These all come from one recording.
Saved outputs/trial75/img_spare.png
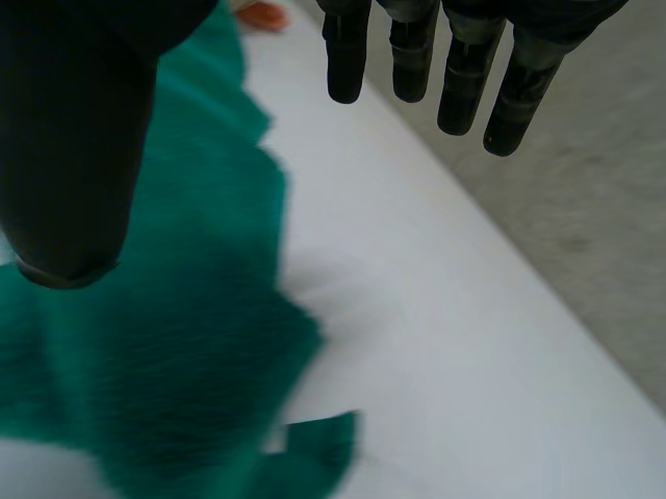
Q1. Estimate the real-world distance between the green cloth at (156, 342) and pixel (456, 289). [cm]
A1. 35.3cm.

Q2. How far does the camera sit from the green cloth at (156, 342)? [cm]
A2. 15.6cm.

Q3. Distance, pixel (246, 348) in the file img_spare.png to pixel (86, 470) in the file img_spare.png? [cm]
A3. 8.1cm.

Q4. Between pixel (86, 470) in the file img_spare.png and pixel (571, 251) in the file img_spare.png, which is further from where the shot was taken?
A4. Pixel (571, 251) in the file img_spare.png.

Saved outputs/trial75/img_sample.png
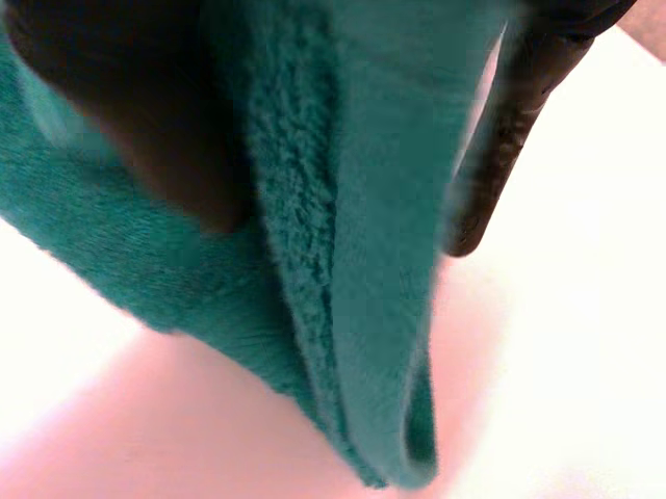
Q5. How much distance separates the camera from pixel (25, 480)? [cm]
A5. 12.3cm.

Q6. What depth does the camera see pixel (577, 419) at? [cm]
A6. 19.0cm.

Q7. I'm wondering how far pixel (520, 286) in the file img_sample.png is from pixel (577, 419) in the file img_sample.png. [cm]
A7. 6.8cm.

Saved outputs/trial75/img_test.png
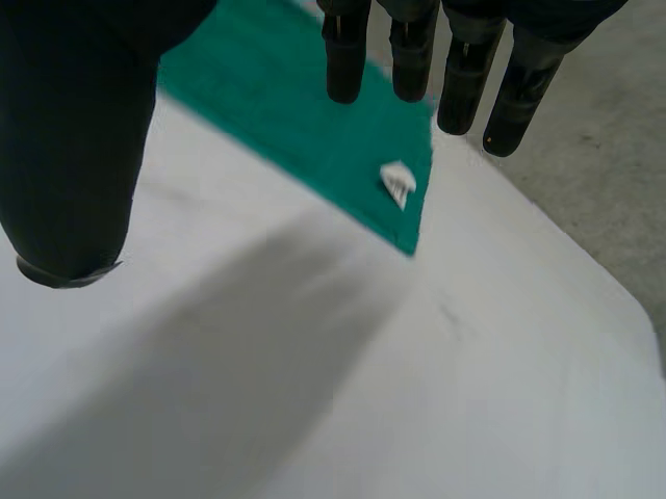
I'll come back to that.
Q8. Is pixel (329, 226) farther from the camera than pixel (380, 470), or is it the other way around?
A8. Pixel (329, 226).

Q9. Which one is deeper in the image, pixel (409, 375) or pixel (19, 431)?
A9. Pixel (409, 375).

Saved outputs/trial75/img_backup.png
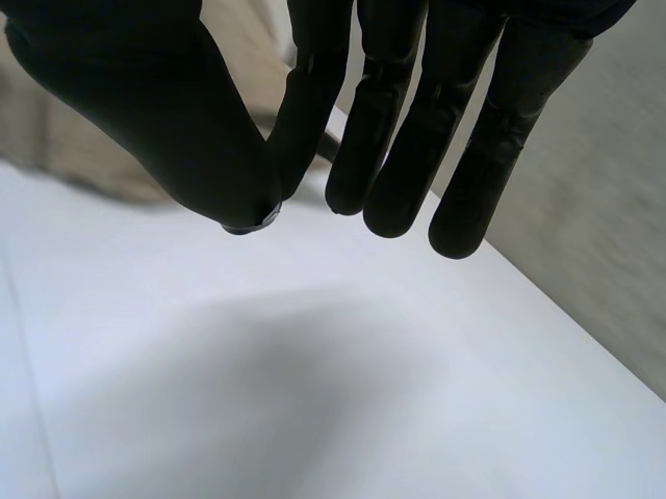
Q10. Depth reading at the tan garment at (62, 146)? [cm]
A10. 25.7cm.

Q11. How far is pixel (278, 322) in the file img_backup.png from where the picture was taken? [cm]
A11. 23.6cm.

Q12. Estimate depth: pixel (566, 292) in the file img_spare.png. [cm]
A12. 61.6cm.

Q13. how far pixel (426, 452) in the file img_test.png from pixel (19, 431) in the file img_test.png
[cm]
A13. 18.1cm.

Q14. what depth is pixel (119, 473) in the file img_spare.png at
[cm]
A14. 12.6cm.

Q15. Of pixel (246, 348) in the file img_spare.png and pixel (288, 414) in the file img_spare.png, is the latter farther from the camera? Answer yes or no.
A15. Yes.

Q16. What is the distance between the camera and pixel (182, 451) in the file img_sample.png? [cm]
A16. 13.7cm.

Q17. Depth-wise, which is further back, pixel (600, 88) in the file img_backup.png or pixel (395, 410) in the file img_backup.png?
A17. Pixel (600, 88) in the file img_backup.png.

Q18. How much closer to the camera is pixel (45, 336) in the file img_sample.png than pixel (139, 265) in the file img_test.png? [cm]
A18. 6.0cm.

